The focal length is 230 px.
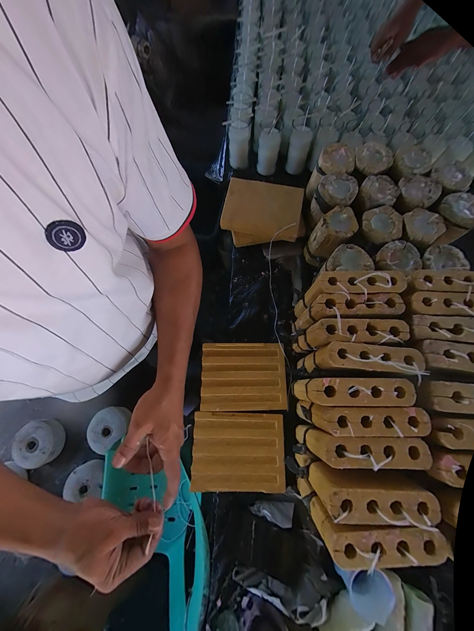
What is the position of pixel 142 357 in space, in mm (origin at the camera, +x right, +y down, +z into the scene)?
(-219, 97, 524)

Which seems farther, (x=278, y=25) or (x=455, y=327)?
(x=278, y=25)

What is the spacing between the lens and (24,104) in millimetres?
129

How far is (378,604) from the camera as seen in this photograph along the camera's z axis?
0.394 m

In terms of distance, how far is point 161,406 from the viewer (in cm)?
32.0

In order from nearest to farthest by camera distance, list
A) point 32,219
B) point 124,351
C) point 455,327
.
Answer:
1. point 32,219
2. point 124,351
3. point 455,327

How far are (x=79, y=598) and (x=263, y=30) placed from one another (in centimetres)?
209.2

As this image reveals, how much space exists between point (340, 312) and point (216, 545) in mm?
546

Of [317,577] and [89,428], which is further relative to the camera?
[89,428]

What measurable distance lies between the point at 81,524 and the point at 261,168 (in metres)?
0.869

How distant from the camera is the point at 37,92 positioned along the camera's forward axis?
13.2 cm

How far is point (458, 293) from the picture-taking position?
16.76 inches

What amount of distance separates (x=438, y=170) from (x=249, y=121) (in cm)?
50.8

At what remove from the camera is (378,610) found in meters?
0.389

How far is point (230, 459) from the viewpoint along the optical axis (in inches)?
20.06

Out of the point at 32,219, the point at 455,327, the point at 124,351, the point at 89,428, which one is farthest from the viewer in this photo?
the point at 89,428

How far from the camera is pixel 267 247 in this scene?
2.136 feet

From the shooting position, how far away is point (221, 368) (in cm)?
56.7

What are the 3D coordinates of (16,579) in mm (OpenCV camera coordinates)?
(-988, 1184, 1012)

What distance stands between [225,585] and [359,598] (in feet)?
0.821

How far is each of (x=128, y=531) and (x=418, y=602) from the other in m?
0.566

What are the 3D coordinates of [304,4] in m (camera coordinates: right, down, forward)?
(0.208, -0.966, 0.700)

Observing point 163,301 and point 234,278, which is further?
point 234,278
